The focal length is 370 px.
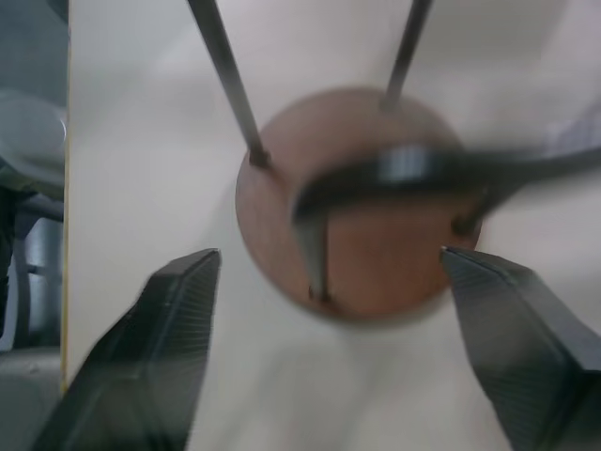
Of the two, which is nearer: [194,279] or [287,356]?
[194,279]

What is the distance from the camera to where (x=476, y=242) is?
15.0cm

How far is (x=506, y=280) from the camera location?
0.235 feet

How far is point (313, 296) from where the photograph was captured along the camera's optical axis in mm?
149

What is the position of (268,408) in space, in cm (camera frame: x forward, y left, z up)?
(13.7, 1.0, -6.8)

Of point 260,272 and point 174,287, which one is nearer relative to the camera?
point 174,287

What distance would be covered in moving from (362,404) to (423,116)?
0.416ft

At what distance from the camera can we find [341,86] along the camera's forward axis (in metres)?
0.181

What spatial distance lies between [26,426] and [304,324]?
0.858 ft

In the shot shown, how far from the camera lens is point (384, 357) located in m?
0.142

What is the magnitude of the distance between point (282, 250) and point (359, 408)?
0.221ft

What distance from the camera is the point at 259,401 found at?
13.8 centimetres

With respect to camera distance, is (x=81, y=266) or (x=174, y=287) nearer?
(x=174, y=287)

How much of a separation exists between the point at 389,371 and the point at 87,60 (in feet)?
0.690

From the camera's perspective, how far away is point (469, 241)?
0.488 ft

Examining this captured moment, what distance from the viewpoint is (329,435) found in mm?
135

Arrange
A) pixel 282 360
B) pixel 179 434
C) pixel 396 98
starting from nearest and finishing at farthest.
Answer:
pixel 179 434 → pixel 282 360 → pixel 396 98

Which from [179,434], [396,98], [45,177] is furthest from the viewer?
[45,177]

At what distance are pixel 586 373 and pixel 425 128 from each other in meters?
0.133

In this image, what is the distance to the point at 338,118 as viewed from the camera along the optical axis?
175mm

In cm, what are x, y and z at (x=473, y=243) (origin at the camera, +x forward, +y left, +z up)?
(14.9, -7.2, -0.7)

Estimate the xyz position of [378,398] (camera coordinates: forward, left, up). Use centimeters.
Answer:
(13.6, -3.1, -6.4)

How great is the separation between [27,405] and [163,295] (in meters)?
0.299
